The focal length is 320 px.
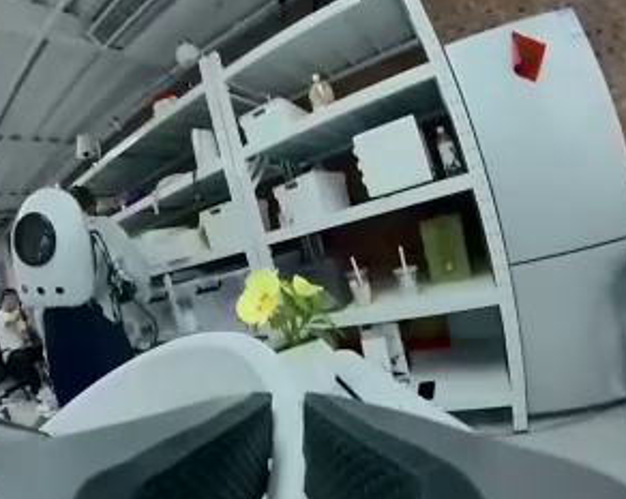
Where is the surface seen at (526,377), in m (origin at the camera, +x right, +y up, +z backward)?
(0.826, -0.497, -1.098)

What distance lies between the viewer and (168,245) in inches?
66.91

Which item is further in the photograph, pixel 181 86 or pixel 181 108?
pixel 181 86

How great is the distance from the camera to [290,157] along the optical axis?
1723mm

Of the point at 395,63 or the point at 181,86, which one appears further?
the point at 181,86

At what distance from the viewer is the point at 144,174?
2.424 meters

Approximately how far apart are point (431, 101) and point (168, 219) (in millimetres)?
2068

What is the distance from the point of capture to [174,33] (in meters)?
1.791

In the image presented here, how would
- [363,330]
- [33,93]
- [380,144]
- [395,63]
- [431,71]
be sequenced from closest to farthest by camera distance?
[431,71] < [380,144] < [363,330] < [395,63] < [33,93]

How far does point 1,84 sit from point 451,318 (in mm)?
3710

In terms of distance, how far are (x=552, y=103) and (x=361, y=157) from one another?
2.359 ft

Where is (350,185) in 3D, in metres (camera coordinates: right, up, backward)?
(0.223, 0.376, -1.870)

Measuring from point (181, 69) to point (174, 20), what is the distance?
1.586 feet

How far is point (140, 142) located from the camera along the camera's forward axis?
178.8cm

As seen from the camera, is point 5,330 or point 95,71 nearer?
point 95,71

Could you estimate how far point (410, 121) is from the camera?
3.676 feet

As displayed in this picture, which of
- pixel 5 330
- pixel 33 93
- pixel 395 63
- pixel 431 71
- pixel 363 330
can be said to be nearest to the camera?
pixel 431 71

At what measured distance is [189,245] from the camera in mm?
1687

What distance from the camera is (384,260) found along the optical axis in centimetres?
183.5

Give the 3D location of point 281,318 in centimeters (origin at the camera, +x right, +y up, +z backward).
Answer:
(-3.2, -7.3, -33.7)

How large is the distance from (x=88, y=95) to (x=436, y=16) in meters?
3.042

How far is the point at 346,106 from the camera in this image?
118.9 cm

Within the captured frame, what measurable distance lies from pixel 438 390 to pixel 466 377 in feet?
0.475
